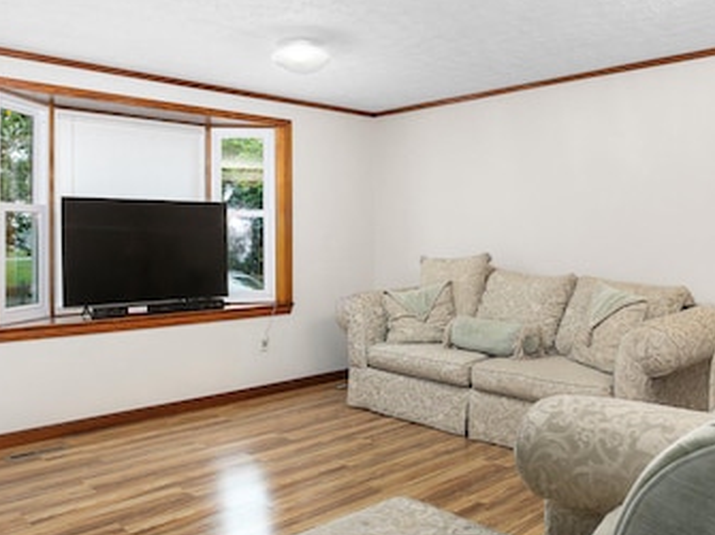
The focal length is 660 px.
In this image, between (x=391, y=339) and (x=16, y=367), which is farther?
(x=391, y=339)

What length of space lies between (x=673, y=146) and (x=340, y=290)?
2.77 metres

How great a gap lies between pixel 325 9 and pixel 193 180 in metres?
2.41

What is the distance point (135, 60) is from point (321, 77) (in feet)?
4.12

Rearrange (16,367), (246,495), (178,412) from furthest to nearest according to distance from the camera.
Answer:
(178,412), (16,367), (246,495)

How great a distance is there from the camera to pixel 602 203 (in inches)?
181

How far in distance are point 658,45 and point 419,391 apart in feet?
8.45

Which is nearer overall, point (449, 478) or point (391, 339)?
point (449, 478)

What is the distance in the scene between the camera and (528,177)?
4.97m

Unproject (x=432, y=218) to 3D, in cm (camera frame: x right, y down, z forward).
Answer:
(62, -42, 559)

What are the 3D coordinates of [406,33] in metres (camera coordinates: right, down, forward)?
(0.26, -1.29, 3.57)

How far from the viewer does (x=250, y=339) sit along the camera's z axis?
506cm

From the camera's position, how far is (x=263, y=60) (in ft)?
13.3

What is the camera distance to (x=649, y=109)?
4335 millimetres

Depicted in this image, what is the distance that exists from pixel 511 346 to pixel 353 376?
1.20 m

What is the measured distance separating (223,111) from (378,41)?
5.20 ft

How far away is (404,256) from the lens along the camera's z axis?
19.0 feet

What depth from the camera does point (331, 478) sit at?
3456mm

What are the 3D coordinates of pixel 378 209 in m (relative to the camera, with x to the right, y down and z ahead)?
(0.18, -0.53, 5.99)

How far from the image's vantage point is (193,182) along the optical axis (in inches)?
205

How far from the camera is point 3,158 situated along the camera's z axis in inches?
163

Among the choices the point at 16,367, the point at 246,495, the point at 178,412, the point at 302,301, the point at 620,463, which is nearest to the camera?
the point at 620,463

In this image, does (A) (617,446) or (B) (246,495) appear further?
(B) (246,495)
